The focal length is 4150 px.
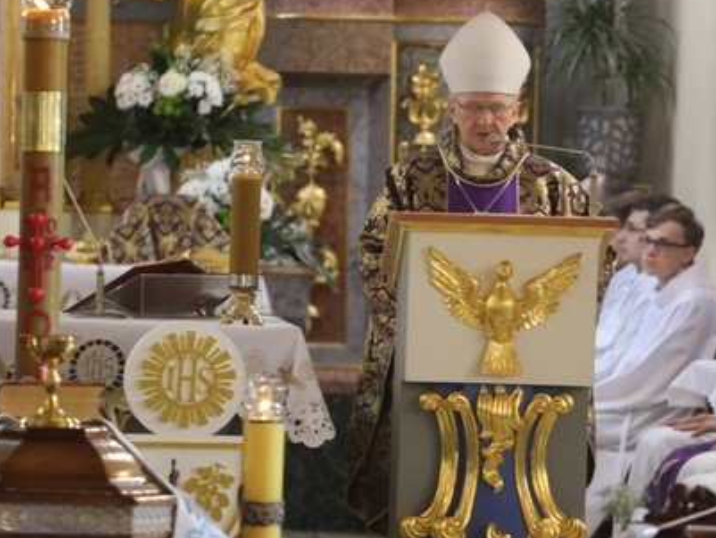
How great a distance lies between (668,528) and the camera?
742 centimetres

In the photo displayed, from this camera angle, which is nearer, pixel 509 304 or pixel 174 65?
pixel 509 304

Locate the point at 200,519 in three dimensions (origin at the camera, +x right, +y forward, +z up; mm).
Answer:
(-263, 6952, -418)

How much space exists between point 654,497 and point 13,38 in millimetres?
4111

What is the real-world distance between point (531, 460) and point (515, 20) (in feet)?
30.9

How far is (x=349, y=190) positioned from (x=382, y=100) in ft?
1.49

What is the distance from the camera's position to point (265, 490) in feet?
23.4

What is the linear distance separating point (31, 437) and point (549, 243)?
11.5 feet

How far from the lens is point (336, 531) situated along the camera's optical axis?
18131 millimetres

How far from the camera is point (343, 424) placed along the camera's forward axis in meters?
18.9

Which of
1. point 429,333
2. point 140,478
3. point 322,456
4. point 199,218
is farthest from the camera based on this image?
point 322,456

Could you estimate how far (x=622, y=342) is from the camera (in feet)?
55.1

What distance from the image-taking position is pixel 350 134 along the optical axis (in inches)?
784

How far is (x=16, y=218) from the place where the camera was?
16381 mm

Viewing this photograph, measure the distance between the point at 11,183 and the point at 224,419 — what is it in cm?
720

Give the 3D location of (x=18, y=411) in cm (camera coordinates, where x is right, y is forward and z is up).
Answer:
(-58, 709, -24)

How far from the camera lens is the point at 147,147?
56.0 ft

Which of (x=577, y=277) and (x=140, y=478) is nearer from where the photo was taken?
(x=140, y=478)

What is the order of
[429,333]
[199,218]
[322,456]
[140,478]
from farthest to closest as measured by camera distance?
[322,456] → [199,218] → [429,333] → [140,478]

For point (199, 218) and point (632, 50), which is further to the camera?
point (632, 50)

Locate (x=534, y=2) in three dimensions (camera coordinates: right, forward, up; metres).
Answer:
(0.84, 19.74, 1.27)

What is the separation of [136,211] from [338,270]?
443cm

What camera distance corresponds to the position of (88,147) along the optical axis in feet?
56.7
